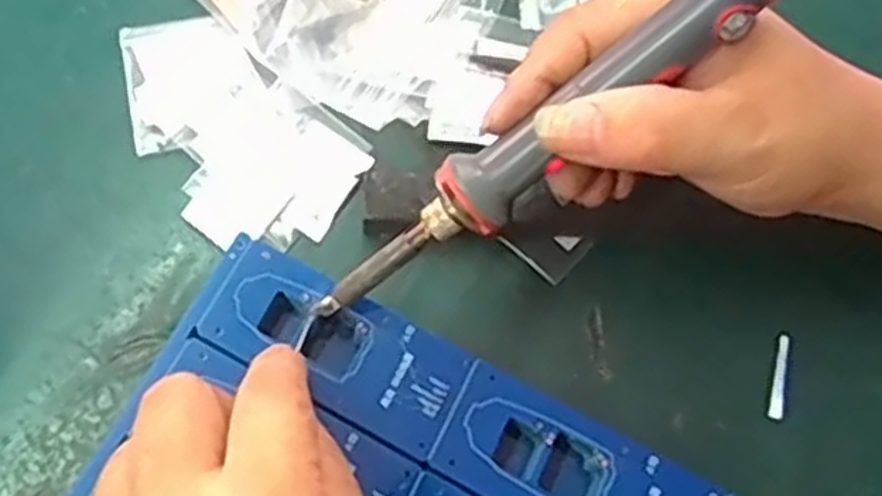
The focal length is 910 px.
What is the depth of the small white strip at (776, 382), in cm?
33.2
